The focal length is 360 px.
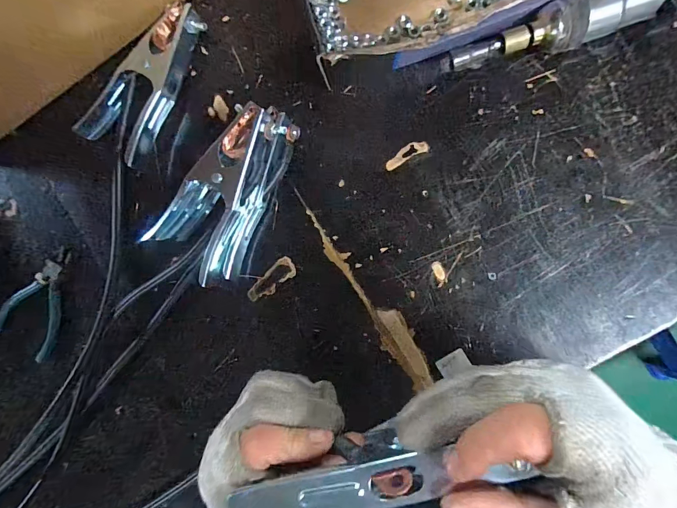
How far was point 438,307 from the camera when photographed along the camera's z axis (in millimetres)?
357

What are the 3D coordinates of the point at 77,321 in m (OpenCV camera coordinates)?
(-0.282, 0.073, 0.393)

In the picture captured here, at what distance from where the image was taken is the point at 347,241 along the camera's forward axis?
14.37 inches

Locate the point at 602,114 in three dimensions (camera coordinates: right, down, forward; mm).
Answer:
(251, -132, 341)

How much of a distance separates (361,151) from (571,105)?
20.4cm

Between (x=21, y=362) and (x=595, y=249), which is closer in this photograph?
(x=595, y=249)

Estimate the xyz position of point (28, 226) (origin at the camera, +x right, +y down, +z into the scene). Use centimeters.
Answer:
(-33.9, -3.0, 39.9)

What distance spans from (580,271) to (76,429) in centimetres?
54.2

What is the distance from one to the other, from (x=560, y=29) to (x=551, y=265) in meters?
0.21

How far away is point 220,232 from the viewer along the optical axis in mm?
337

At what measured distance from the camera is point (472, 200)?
351 mm

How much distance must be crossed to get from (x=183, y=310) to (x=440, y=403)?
28.9 centimetres

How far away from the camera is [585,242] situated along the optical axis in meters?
0.34

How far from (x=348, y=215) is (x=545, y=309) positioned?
0.21 meters

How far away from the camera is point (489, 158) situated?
350mm

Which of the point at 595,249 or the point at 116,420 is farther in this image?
the point at 116,420

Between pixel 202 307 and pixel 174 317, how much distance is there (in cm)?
3.2

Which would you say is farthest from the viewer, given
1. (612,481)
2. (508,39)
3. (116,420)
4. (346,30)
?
(116,420)

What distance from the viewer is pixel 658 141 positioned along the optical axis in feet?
1.10

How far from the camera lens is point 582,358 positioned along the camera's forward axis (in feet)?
1.11

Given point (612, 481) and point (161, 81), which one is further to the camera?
point (161, 81)

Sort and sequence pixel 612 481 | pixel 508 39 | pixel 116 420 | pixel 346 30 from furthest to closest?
pixel 116 420
pixel 346 30
pixel 508 39
pixel 612 481

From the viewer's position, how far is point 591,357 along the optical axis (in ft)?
1.11
